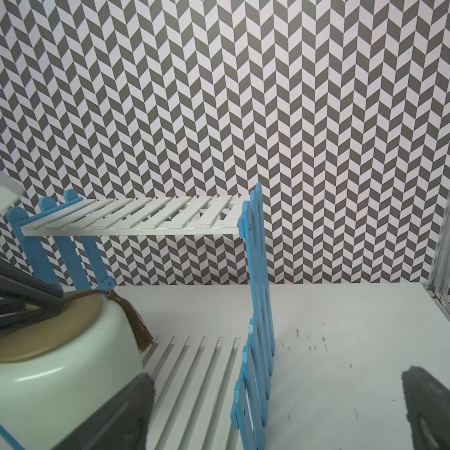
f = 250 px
Can you tell me the distance from the gripper's fingers to the tan lid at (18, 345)? (in mm) Number only. 275
